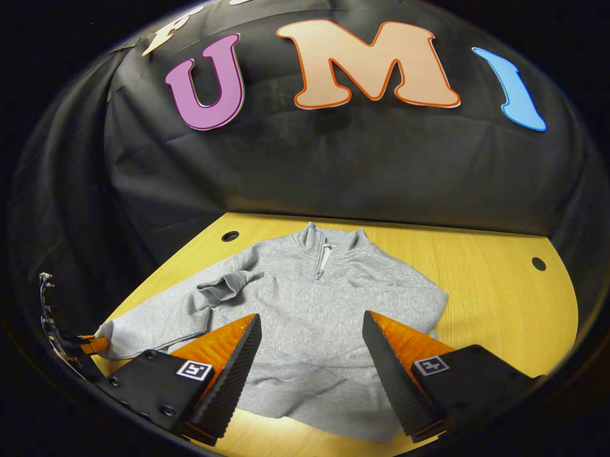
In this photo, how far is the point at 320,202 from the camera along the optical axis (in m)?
0.54

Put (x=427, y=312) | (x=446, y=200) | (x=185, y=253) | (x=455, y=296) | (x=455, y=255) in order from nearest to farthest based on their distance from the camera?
(x=427, y=312) < (x=455, y=296) < (x=455, y=255) < (x=446, y=200) < (x=185, y=253)

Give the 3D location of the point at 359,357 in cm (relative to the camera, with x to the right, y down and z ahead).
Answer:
(6.1, 16.7, 18.3)

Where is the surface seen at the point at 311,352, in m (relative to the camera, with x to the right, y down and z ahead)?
(0.006, 0.177, 0.213)

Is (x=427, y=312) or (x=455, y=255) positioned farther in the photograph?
(x=455, y=255)

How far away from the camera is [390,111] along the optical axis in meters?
0.34

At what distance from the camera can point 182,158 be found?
0.54 m

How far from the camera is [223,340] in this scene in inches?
3.88

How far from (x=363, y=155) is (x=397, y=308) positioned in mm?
363

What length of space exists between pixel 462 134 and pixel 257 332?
1.718 ft

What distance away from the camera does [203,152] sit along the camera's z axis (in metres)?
0.52

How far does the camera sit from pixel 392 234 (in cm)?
46.0

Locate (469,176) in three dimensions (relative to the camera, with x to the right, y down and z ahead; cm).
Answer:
(37.4, -13.9, 34.0)

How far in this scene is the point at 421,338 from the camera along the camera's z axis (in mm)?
89

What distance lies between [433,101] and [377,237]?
39.0 centimetres

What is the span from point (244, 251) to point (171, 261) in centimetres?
25.3

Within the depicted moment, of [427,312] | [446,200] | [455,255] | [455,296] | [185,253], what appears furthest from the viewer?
[185,253]

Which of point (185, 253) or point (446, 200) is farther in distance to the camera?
point (185, 253)

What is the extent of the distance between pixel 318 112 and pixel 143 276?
95.7 cm

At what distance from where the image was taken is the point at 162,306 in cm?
32.7

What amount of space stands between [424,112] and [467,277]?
1.301 ft

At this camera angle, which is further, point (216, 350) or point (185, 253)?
point (185, 253)

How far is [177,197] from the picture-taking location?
2.070 feet
